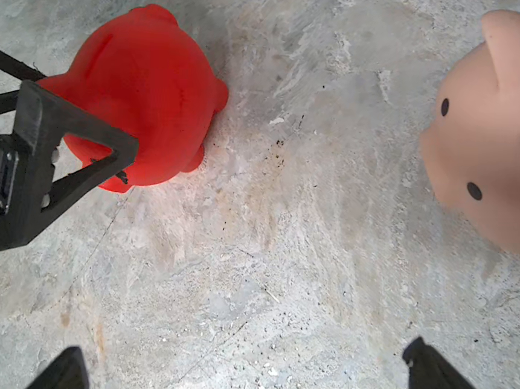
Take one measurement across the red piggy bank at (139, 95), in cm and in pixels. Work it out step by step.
True size ≈ 11.1 cm
Edge pixels: (99, 28), (184, 171)
Apparent size = √((184 − 99)² + (171 − 28)²) = 166 px
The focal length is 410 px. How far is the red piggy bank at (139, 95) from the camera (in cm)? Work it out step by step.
Distance from the camera = focal length × true size / apparent size = 410 × 11.1 / 166 = 27.4 cm
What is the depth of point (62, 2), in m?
0.470
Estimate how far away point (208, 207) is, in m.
0.314
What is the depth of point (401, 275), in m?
0.247
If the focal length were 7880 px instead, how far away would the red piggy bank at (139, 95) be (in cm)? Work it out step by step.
Distance from the camera = focal length × true size / apparent size = 7880 × 11.1 / 166 = 526.9 cm
